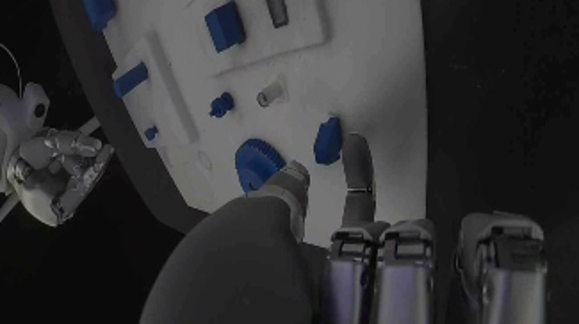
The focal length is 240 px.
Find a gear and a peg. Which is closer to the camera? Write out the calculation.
Gear: at (255, 159), depth ≈ 20.9 cm
Peg: at (330, 141), depth ≈ 14.7 cm
Compare the depths: 14.7 < 20.9
Closer: peg
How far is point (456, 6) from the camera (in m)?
0.09
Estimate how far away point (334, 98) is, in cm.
15.0
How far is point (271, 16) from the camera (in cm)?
12.7
